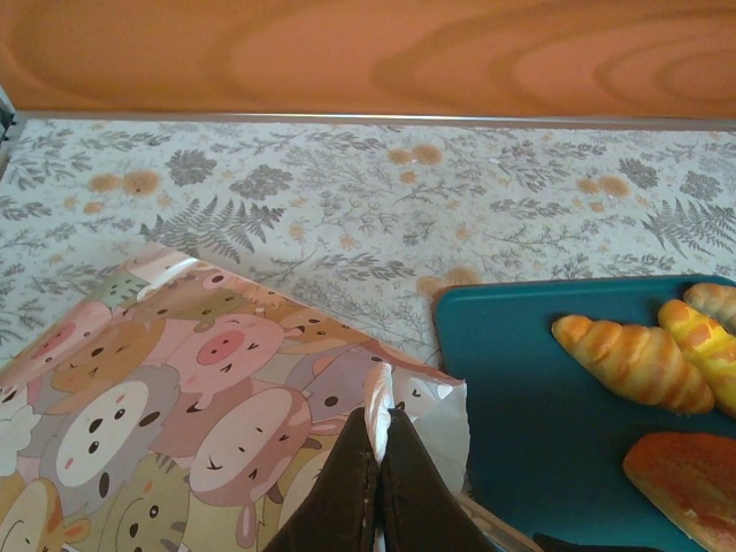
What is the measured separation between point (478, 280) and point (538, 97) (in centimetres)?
36.0

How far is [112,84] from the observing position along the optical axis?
1.882 ft

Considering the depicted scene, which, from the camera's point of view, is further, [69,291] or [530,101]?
[530,101]

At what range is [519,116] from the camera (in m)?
0.69

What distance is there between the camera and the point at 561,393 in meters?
0.42

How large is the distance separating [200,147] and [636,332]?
0.53 metres

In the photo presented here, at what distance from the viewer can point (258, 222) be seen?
0.50 metres

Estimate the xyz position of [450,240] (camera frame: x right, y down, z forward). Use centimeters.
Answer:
(9.5, -3.9, 52.1)

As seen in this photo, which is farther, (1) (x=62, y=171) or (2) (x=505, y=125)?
(2) (x=505, y=125)

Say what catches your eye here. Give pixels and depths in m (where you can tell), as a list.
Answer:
- teal tray (529,391): 0.423 m
- paper bag (173,391)

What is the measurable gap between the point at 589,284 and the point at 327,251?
294 mm

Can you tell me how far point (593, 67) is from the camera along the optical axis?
2.136 ft

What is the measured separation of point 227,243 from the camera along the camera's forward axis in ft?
1.58

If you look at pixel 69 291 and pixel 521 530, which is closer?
pixel 521 530

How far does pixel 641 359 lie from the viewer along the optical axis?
0.40m

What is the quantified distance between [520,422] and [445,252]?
7.78 inches

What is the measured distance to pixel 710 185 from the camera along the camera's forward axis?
24.93 inches

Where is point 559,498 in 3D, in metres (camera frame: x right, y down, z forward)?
(0.160, 0.187, 0.372)
